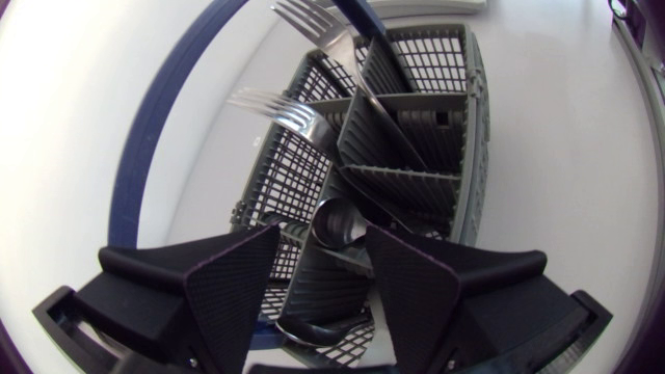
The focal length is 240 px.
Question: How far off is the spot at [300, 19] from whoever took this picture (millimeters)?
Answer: about 137 millimeters

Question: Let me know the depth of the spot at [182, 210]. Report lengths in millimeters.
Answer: about 524 millimeters

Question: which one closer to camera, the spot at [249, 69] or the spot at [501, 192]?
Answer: the spot at [501, 192]

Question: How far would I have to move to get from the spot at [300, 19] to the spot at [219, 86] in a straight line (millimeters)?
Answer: about 562 millimeters

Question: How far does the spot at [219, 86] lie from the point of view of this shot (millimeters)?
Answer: about 604 millimeters

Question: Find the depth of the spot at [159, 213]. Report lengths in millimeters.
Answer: about 526 millimeters

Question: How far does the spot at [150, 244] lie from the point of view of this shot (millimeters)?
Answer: about 506 millimeters

